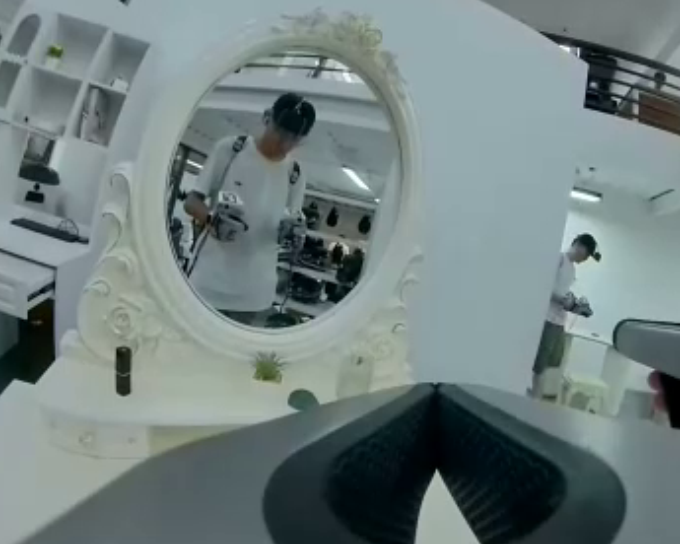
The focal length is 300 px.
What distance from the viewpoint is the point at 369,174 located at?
0.640 metres

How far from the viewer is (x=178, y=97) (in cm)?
45.3

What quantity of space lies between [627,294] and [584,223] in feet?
3.474

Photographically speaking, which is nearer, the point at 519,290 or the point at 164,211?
the point at 164,211

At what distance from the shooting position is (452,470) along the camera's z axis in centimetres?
9.4

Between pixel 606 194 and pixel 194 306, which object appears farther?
pixel 606 194

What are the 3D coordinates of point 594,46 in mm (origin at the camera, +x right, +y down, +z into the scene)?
(2434, -2350, 1772)

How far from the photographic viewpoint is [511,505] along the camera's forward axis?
0.064 meters

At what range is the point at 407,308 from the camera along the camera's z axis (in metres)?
0.687

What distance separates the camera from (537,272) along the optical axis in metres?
0.790

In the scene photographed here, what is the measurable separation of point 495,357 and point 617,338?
0.801 meters

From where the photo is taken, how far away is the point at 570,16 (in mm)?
2639

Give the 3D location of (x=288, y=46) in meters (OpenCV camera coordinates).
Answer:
(-0.121, -0.408, 0.483)

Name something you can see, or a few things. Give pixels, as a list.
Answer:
- mirror (274,196)

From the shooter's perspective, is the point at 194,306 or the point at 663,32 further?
the point at 663,32

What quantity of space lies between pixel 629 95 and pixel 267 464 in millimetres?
3637

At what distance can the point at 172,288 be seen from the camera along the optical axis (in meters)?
0.511

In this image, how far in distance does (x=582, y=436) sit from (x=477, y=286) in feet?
2.798
